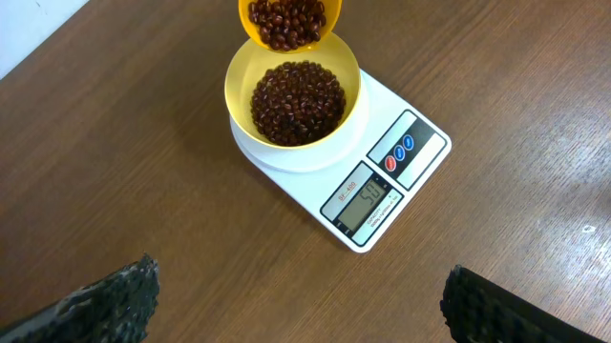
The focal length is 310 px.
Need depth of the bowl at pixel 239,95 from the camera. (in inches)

approx. 11.5 inches

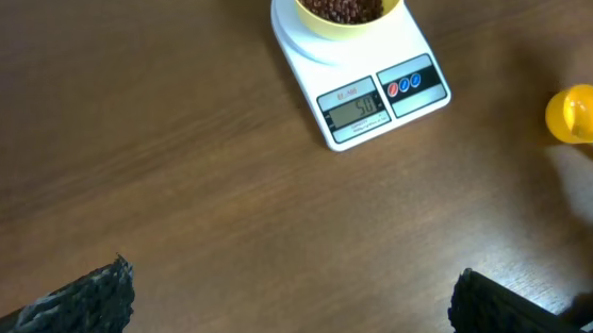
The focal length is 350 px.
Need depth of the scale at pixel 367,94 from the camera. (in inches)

approx. 14.7 inches

